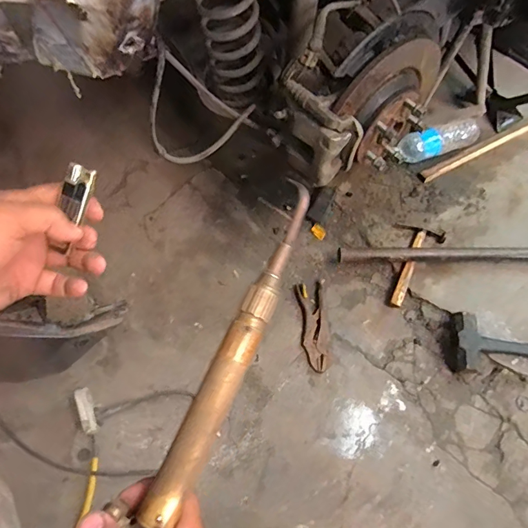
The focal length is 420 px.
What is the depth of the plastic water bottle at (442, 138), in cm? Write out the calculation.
Endpoints: (396, 153), (480, 129)
Physical span ≈ 24.3 cm
Span in pixels = √((480 − 396)² + (153 − 129)²) = 87 px
Distance = focal length × physical span ÷ span in pixels = 420 × 24.3 ÷ 87 = 117.3 cm
